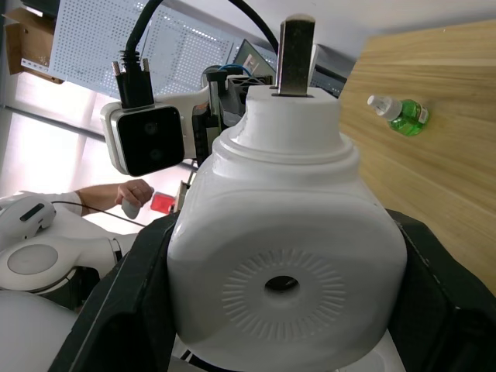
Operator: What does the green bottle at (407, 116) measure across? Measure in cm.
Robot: Looks like 3.9cm.
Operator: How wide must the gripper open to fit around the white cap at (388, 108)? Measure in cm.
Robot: Just about 2.7cm.
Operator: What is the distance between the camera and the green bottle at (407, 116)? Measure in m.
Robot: About 0.408m.
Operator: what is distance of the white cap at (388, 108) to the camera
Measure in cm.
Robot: Its depth is about 40.8cm.
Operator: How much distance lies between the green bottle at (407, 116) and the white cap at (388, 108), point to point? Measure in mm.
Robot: About 28mm, straight-line.
